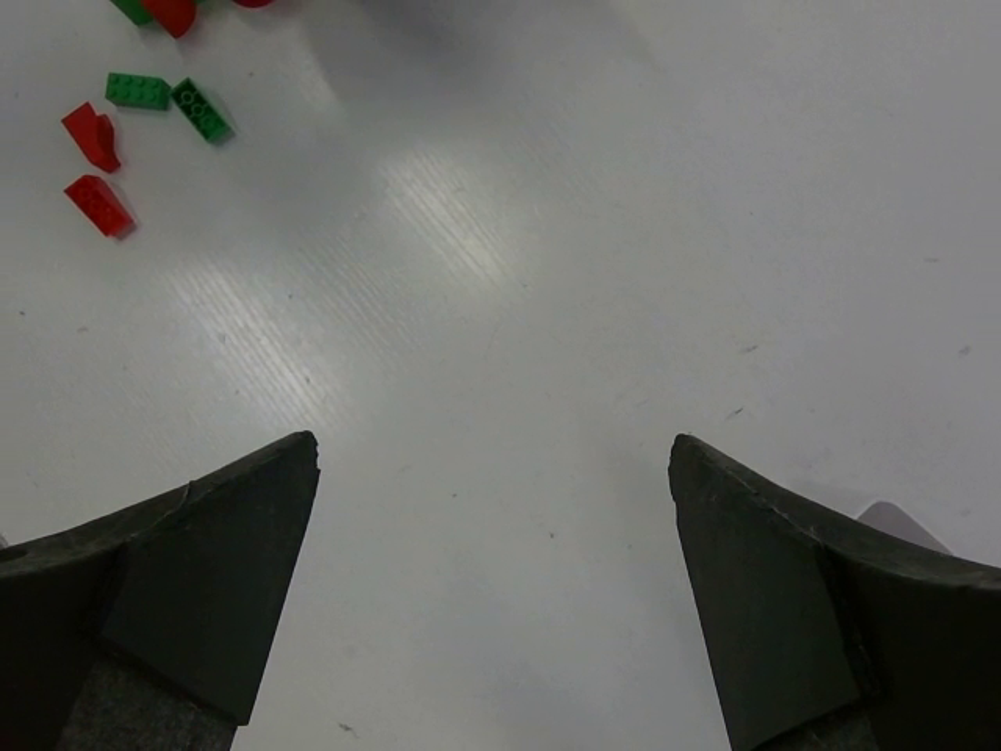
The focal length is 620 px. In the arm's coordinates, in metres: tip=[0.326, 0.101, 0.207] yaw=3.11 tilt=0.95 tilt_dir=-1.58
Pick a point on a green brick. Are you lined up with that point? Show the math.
Green brick: pixel (144, 93)
Spot straight below the gripper: (515, 430)
Error right in the picture ≈ -0.216 m
Error up in the picture ≈ 0.193 m
Picture right, in the arm's axes = (cos(yaw), sin(yaw)) = (cos(3.11), sin(3.11)) = (-1.000, 0.032)
Picture up, in the arm's axes = (-sin(yaw), cos(yaw)) = (-0.032, -1.000)
Move = error right * picture right + error up * picture up = -0.216 * (-1.000, 0.032) + 0.193 * (-0.032, -1.000) = (0.210, -0.200) m
New position = tip + move = (0.326, 0.101) + (0.210, -0.200) = (0.536, -0.099) m
Distance to move = sqrt(0.210^2 + (-0.200)^2) = 0.290 m
Lined up (within 0.02 m)? 0.290 >= 0.02, so no
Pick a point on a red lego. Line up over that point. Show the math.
Red lego: pixel (91, 194)
Spot straight below the gripper: (515, 430)
Error right in the picture ≈ -0.241 m
Error up in the picture ≈ 0.131 m
Picture right, in the arm's axes = (cos(yaw), sin(yaw)) = (cos(3.11), sin(3.11)) = (-1.000, 0.032)
Picture up, in the arm's axes = (-sin(yaw), cos(yaw)) = (-0.032, -1.000)
Move = error right * picture right + error up * picture up = -0.241 * (-1.000, 0.032) + 0.131 * (-0.032, -1.000) = (0.237, -0.139) m
New position = tip + move = (0.326, 0.101) + (0.237, -0.139) = (0.563, -0.038) m
Distance to move = sqrt(0.237^2 + (-0.139)^2) = 0.275 m
Lined up to begin with (within 0.02 m)? 0.275 >= 0.02, so no
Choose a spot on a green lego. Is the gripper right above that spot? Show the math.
Green lego: pixel (185, 94)
Spot straight below the gripper: (515, 430)
Error right in the picture ≈ -0.188 m
Error up in the picture ≈ 0.188 m
Picture right, in the arm's axes = (cos(yaw), sin(yaw)) = (cos(3.11), sin(3.11)) = (-1.000, 0.032)
Picture up, in the arm's axes = (-sin(yaw), cos(yaw)) = (-0.032, -1.000)
Move = error right * picture right + error up * picture up = -0.188 * (-1.000, 0.032) + 0.188 * (-0.032, -1.000) = (0.182, -0.194) m
New position = tip + move = (0.326, 0.101) + (0.182, -0.194) = (0.508, -0.093) m
Distance to move = sqrt(0.182^2 + (-0.194)^2) = 0.266 m
Lined up (within 0.02 m)? 0.266 >= 0.02, so no
